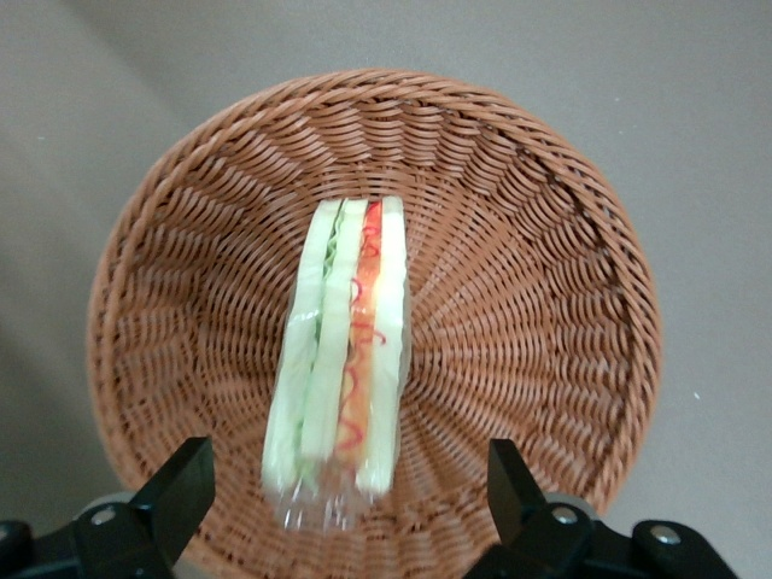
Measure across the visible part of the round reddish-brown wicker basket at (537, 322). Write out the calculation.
Real span ~ 28.7 cm
Edges: (89, 323), (658, 323)
Span in pixels = 658 - 89 = 569 px
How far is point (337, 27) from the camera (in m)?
0.266
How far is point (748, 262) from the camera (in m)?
0.291
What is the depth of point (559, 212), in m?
0.243
